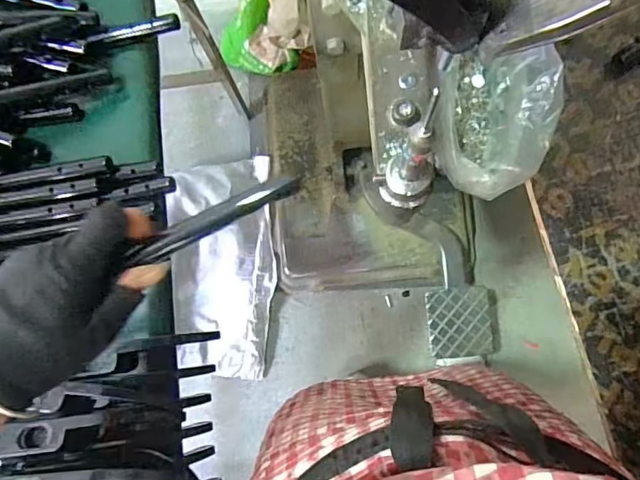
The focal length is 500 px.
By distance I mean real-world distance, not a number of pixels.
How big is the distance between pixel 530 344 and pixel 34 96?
111.5 cm

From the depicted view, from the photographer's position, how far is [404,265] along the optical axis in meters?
1.159

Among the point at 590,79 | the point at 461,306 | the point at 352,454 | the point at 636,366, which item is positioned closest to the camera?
the point at 352,454

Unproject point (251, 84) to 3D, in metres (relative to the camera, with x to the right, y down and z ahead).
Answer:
(-0.171, -0.390, 1.301)

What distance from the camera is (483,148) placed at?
1.582 feet

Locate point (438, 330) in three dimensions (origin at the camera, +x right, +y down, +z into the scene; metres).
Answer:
(0.255, 0.194, 1.064)

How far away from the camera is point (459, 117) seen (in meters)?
0.498

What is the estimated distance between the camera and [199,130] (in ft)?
4.352

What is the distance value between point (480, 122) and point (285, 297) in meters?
0.817

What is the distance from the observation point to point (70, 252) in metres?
0.294

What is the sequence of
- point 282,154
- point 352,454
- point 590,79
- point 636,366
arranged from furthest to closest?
point 282,154 → point 590,79 → point 636,366 → point 352,454

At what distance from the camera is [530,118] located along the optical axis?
477 millimetres

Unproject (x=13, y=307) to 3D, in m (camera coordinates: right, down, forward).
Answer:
(-0.169, 0.038, 0.284)

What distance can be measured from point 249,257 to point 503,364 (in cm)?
67.1

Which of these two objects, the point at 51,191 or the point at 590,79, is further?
the point at 590,79

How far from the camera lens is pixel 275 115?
1226 mm

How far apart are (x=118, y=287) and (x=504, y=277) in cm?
106.8

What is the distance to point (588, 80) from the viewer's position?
0.519m

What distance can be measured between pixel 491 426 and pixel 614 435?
0.197m

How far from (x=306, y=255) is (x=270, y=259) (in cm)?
9.3

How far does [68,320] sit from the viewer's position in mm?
293

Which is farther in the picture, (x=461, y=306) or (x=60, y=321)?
(x=461, y=306)
